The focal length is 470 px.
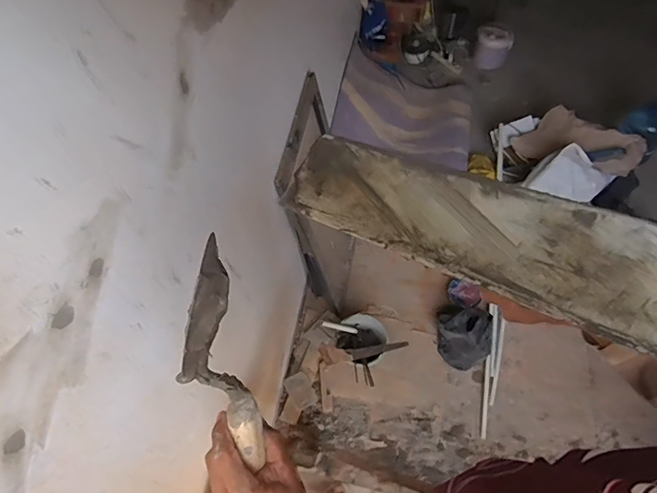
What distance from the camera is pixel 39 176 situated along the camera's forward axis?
0.551 meters

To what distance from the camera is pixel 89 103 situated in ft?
2.013

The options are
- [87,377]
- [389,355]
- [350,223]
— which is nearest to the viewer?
[350,223]

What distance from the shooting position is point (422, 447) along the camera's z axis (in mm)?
2272

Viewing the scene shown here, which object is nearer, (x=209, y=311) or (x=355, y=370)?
(x=209, y=311)

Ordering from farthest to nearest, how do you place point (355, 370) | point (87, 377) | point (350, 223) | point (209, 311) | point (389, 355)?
point (389, 355)
point (355, 370)
point (87, 377)
point (209, 311)
point (350, 223)

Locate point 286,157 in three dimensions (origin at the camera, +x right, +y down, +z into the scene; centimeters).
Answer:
(-15.7, -33.3, 175.6)

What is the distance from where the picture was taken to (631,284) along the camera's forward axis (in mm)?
331

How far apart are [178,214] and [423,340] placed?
6.067ft

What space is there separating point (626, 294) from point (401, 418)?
7.159ft

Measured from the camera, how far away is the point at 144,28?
0.710 metres

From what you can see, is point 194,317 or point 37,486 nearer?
point 194,317

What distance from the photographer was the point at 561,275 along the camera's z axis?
0.333m

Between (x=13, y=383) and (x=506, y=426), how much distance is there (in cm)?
225.8

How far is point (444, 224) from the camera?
1.167 feet

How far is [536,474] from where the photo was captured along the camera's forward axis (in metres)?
0.414

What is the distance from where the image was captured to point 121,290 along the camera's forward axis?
0.751 meters

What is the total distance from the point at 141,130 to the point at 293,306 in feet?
6.155

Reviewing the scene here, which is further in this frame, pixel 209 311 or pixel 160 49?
pixel 160 49

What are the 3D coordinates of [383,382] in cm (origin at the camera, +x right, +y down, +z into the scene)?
(29.2, 72.2, 247.8)

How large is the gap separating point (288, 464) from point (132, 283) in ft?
1.549

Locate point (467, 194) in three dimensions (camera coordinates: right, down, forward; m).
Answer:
(0.111, -0.042, 0.373)

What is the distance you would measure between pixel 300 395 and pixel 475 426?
88.7 centimetres
